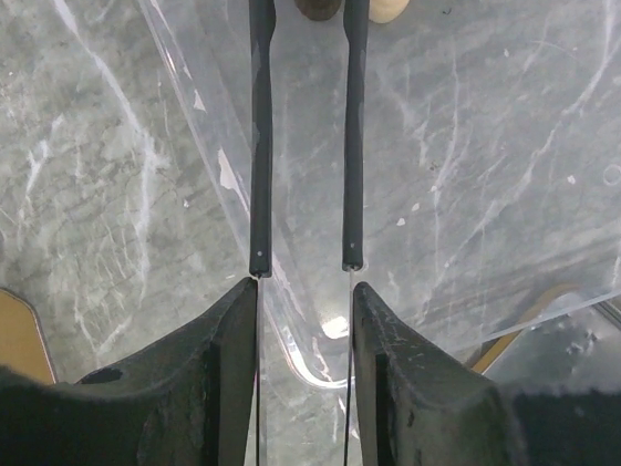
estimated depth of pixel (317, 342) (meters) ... 0.27
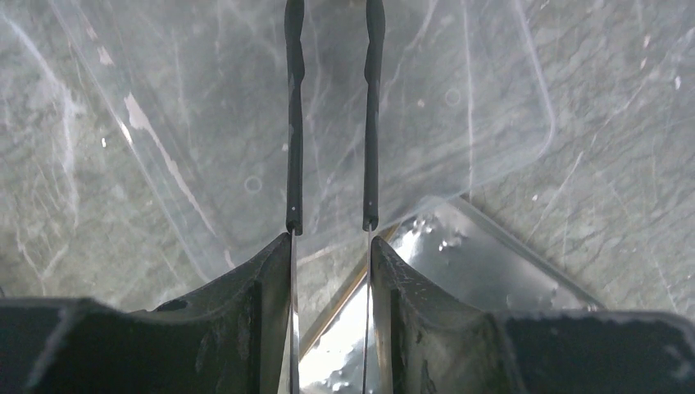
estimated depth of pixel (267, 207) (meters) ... 0.23
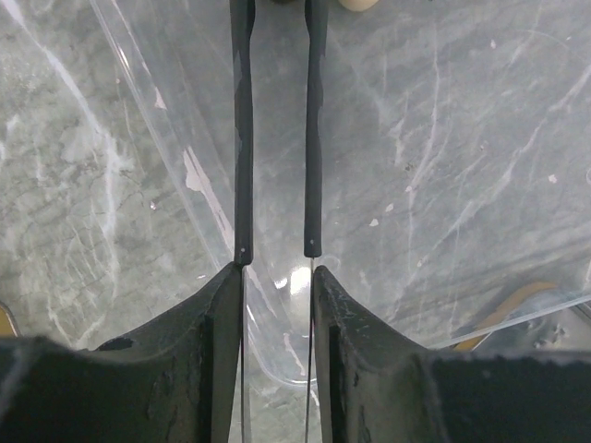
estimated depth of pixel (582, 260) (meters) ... 0.22
